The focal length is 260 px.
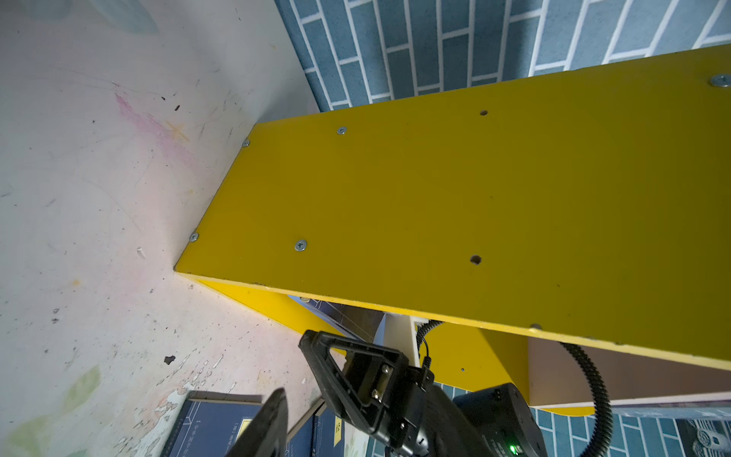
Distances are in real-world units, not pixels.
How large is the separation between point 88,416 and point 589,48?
63.8 centimetres

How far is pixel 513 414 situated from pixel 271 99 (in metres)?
0.428

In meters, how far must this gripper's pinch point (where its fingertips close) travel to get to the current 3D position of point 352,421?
0.108

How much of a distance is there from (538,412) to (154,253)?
1.058 m

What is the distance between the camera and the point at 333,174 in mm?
240

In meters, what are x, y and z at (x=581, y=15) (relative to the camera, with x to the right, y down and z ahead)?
(0.270, -0.261, 0.308)

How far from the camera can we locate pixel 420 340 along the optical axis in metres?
0.274

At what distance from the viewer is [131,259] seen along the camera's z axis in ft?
0.733

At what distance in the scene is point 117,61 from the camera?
208mm

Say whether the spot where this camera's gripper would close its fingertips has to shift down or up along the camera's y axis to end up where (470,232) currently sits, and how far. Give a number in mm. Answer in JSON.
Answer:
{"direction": "up", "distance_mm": 62}

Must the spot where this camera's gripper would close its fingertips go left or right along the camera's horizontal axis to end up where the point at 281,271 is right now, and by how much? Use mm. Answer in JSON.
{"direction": "left", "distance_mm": 59}

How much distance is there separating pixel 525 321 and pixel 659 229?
0.086 m

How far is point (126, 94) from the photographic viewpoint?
214mm

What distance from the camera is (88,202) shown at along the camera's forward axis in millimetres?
196

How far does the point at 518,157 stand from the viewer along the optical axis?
7.31 inches

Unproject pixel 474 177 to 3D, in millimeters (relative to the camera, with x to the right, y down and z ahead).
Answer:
(88, -50, 190)

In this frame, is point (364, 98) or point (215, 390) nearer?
point (215, 390)

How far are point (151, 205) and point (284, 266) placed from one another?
14.0cm

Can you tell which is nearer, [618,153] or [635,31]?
[618,153]

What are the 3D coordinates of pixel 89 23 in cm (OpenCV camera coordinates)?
(-19.8, -15.9, 19.3)

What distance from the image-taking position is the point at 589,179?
0.162 metres

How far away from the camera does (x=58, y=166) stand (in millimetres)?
181

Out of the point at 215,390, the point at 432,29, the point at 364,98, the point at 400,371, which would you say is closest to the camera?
the point at 400,371

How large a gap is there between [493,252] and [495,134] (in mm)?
98

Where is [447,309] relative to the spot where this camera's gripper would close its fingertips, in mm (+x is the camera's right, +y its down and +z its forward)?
(56, -17, 60)

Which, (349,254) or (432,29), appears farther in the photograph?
(432,29)

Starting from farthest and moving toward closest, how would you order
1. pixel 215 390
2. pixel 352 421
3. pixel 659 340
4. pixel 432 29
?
pixel 432 29, pixel 215 390, pixel 352 421, pixel 659 340
